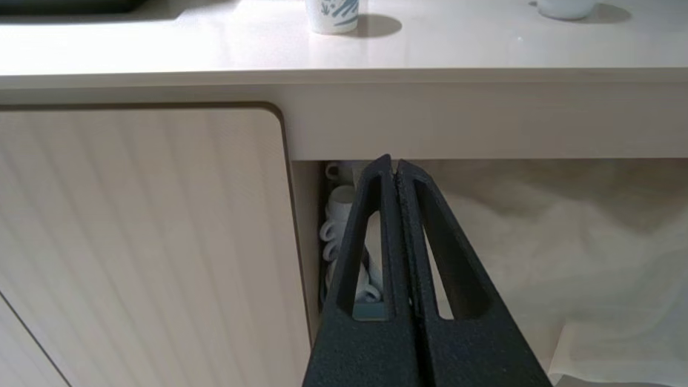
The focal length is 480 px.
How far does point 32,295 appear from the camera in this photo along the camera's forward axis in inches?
25.66

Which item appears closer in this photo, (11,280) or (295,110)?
(295,110)

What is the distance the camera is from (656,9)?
55.3 cm

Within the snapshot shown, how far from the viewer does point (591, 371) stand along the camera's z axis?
73.7cm

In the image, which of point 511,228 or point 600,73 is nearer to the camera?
point 600,73

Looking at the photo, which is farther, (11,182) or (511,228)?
(511,228)

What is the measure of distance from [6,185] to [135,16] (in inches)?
9.42

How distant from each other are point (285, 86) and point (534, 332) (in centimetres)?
57.8

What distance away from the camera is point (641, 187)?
0.747 meters

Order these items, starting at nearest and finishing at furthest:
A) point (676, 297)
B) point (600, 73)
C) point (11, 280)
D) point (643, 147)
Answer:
point (600, 73) < point (643, 147) < point (11, 280) < point (676, 297)

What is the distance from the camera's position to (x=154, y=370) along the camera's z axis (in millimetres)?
757

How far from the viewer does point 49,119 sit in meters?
0.477

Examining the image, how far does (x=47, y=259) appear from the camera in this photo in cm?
60.5

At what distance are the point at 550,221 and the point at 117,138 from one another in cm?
59.2

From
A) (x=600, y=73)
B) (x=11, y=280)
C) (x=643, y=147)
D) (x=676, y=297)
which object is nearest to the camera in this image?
(x=600, y=73)

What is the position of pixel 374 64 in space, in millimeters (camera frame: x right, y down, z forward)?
(29, -120, 448)

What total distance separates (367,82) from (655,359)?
0.653 meters

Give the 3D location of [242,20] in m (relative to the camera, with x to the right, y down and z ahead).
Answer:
(-0.115, -0.198, 0.551)

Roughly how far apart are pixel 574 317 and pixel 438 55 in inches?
20.86

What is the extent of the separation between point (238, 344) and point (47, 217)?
0.996 feet

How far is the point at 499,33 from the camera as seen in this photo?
0.501 m

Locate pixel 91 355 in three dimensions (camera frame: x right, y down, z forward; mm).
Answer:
(-381, 246, 736)

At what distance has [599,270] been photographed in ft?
2.381
